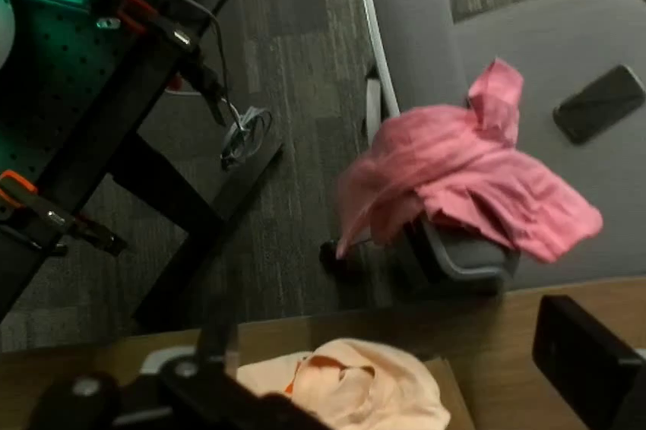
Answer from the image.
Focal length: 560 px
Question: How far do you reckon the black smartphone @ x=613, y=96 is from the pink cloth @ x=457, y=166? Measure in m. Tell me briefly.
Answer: Straight-line distance, the black smartphone @ x=613, y=96 to the pink cloth @ x=457, y=166: 0.708 metres.

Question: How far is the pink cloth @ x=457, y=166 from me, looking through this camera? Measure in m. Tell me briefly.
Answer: The pink cloth @ x=457, y=166 appears at a camera distance of 0.449 metres.

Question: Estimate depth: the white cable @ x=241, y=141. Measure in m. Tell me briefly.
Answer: The distance from the camera to the white cable @ x=241, y=141 is 1.030 metres.

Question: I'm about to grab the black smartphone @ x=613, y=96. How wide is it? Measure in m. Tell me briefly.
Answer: The breadth of the black smartphone @ x=613, y=96 is about 0.081 metres.

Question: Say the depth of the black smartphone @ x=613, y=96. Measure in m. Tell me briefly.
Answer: From the viewpoint of this photo, the black smartphone @ x=613, y=96 is 0.974 metres away.

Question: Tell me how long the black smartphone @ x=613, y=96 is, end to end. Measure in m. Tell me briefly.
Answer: Lengthwise, the black smartphone @ x=613, y=96 comes in at around 0.161 metres.

